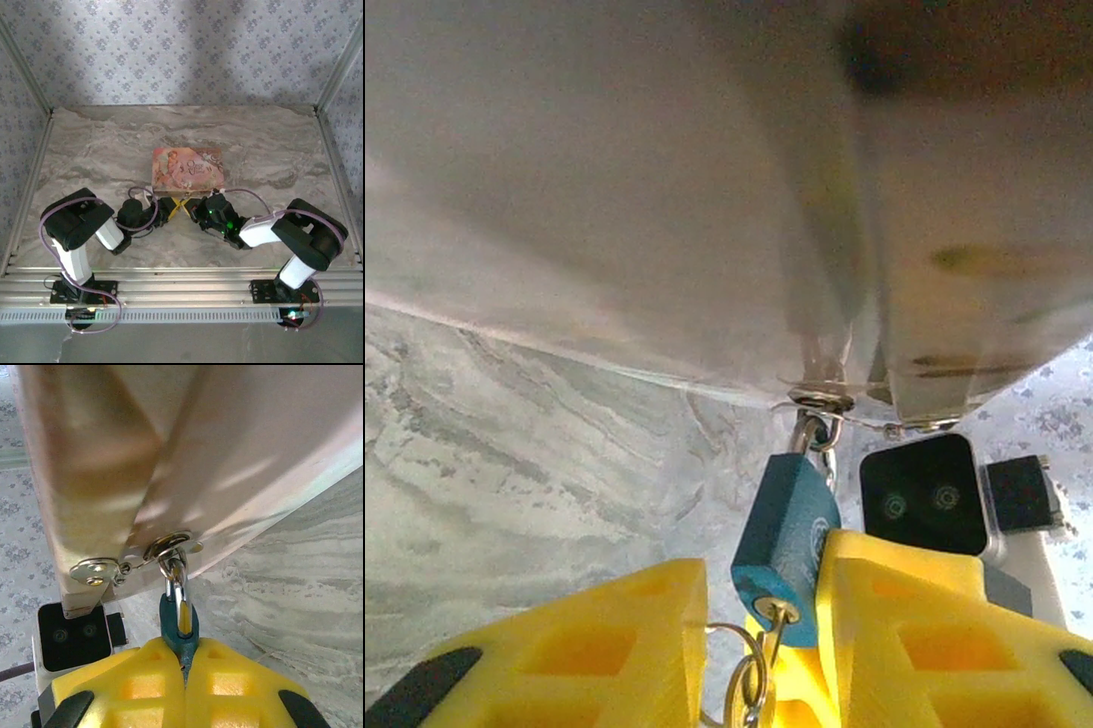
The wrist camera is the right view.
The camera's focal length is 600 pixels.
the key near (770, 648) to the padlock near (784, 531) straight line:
0.8 in
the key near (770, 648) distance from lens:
3.9 in
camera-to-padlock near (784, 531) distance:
3.9 in
